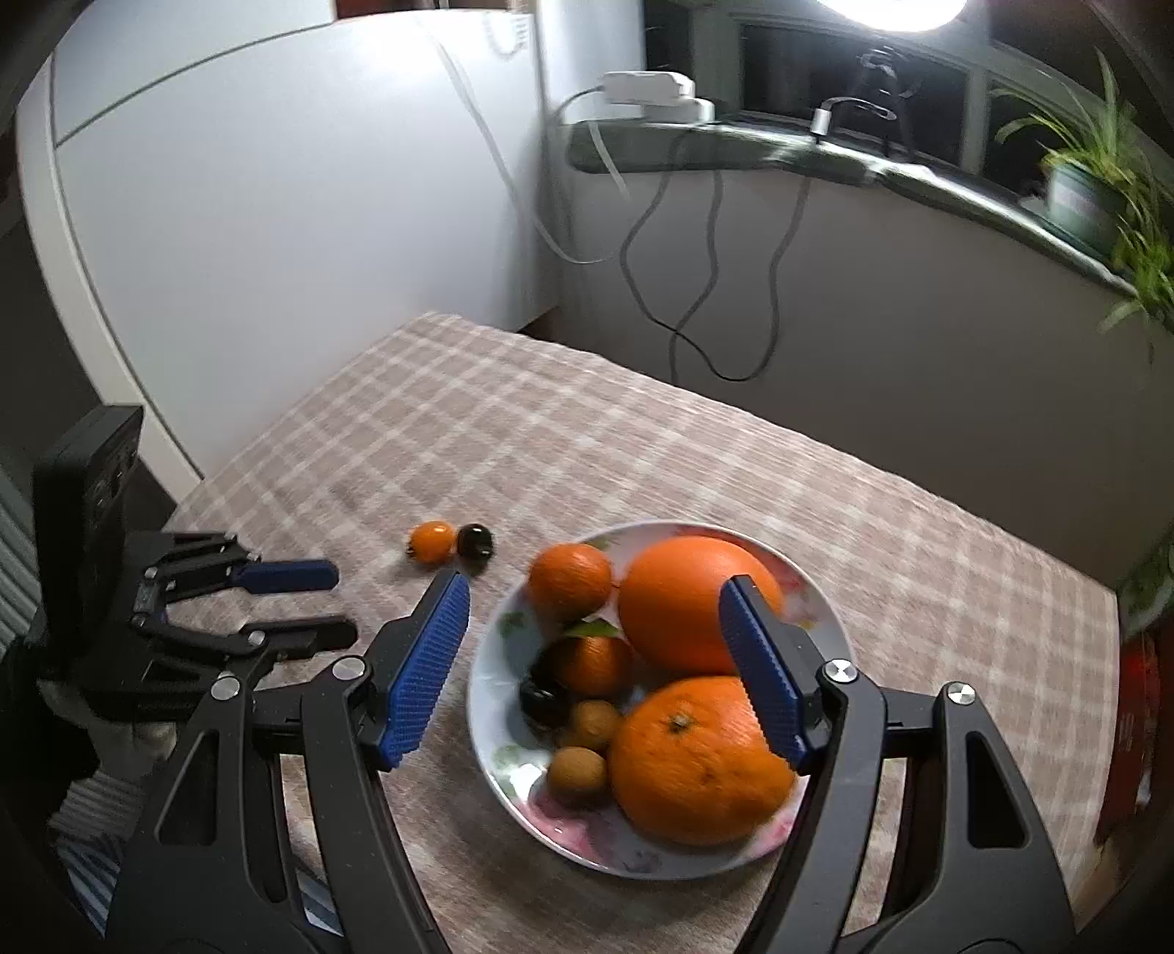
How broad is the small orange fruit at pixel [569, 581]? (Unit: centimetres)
3.7
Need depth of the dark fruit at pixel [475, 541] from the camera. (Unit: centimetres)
25.5
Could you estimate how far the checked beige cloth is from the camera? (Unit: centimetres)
33.7
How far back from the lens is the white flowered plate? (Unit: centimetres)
13.3
